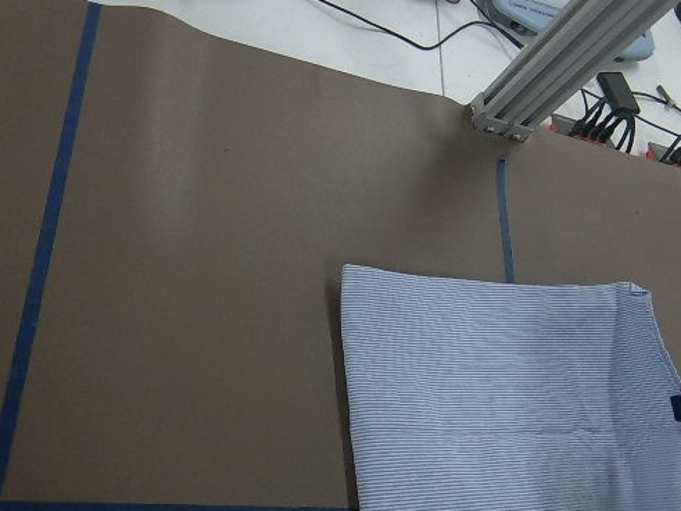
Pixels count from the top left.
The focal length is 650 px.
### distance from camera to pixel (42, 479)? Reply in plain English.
Estimated at 15.8 inches.

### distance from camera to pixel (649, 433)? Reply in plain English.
Estimated at 23.2 inches.

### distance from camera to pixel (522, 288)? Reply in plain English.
Estimated at 23.7 inches.

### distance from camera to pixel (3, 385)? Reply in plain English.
Estimated at 16.3 inches.

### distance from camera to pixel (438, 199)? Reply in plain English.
Estimated at 24.1 inches.

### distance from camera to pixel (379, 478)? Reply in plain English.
Estimated at 18.8 inches.

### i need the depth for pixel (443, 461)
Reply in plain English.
I'd say 19.8 inches.

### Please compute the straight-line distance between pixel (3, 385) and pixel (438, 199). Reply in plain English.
Roughly 15.4 inches in a straight line.

